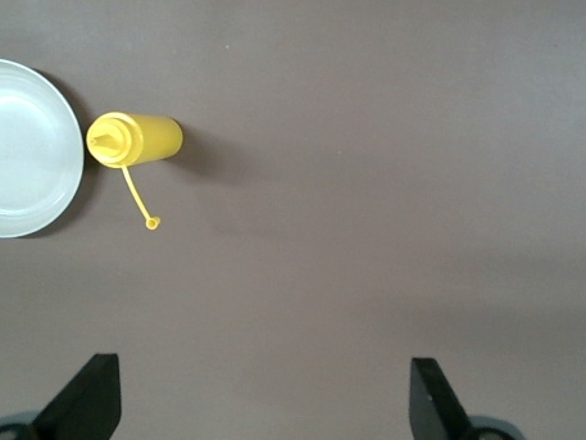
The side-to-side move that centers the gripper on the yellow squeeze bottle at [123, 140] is 0.142 m to the left.
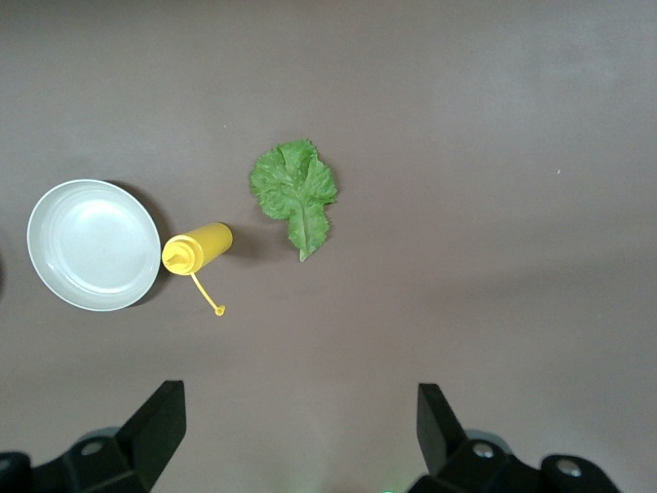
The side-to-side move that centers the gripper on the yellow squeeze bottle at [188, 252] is 0.152 m to the left.
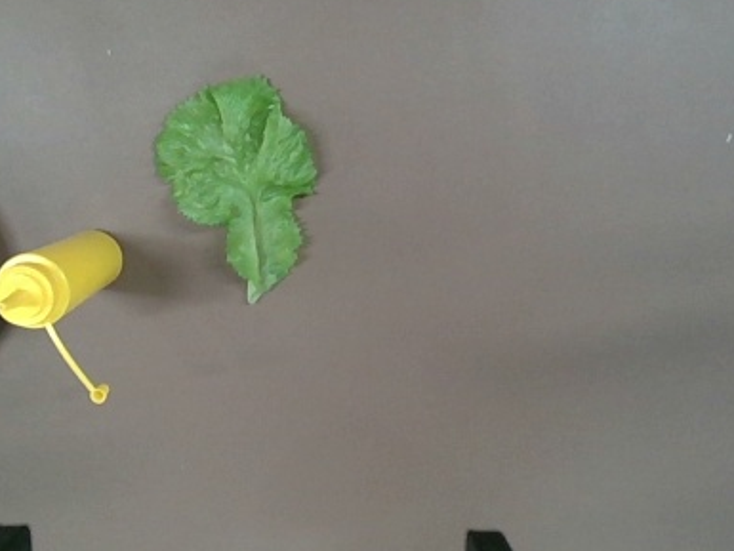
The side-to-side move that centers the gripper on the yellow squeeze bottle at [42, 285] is 0.149 m to the left.
